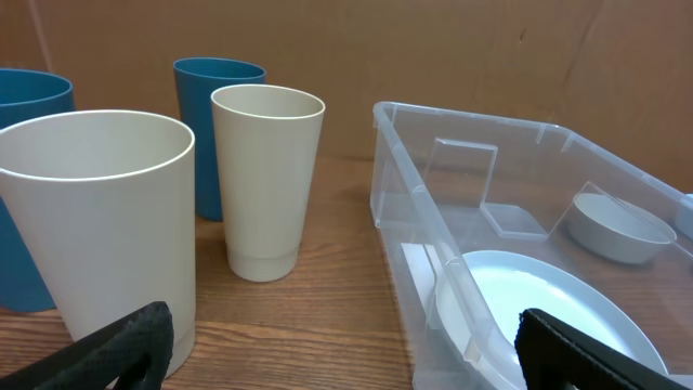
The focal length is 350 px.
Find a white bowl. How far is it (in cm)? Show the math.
Position in the image: (617, 229)
Opposite edges: (577, 213), (661, 248)
Size in the image = √((661 − 577)² + (248 − 213)²) = 91 px
Real size ≈ 10.3 cm
Distance from the camera = focal length × real size ÷ size in the image = 350 × 10.3 ÷ 91 = 39.6 cm
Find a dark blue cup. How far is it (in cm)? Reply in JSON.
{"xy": [198, 85], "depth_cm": 31.6}
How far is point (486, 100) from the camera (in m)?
0.583
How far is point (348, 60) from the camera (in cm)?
54.2
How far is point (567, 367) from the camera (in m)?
0.075
